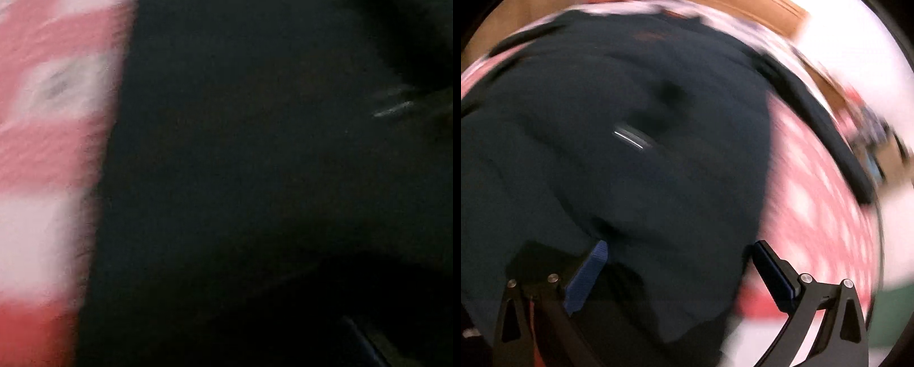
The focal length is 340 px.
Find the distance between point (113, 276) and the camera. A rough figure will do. ~4 inches.
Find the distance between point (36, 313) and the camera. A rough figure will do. ~4 inches.
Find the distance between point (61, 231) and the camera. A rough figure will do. ~4 inches.
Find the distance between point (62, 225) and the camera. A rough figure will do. ~4 inches.
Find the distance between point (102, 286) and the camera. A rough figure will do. ~4 inches.
